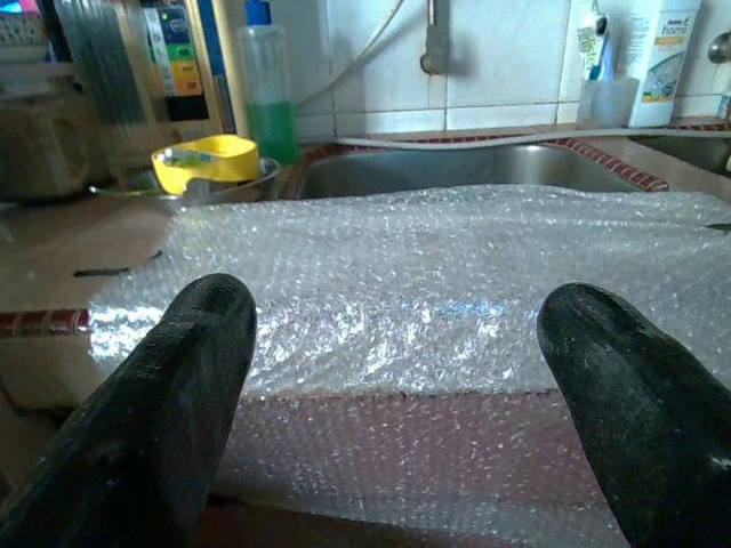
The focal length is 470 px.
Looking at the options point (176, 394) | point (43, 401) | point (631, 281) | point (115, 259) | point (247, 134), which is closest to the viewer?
point (176, 394)

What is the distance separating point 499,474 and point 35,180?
57.4cm

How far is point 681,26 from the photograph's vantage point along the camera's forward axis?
2.211ft

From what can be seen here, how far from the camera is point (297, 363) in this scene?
0.29 meters

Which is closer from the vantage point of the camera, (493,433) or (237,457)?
(493,433)

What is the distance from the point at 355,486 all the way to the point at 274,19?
692 mm

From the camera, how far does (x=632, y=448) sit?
7.0 centimetres

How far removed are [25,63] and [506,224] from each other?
52.5cm

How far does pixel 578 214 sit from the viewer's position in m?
0.36

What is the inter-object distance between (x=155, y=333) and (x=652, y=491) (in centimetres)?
8.0

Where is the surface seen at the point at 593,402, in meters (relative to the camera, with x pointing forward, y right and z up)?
(0.081, 0.040, -0.022)

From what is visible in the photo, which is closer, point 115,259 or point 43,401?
point 43,401

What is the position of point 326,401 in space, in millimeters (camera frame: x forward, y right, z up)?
(307, -29, -83)

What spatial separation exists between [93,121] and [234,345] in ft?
1.95

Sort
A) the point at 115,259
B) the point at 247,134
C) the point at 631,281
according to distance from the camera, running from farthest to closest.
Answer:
the point at 247,134
the point at 115,259
the point at 631,281

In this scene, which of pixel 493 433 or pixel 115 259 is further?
pixel 115 259

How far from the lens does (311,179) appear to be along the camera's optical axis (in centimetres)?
67.6

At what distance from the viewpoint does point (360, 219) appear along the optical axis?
0.39m

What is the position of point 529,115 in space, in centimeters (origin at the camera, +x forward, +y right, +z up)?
(80.5, 28.1, 28.3)

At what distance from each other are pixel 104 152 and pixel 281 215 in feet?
1.05

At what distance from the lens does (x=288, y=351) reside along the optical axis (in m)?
0.29

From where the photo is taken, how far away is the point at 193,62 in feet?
1.93

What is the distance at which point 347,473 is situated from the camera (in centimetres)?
38.2
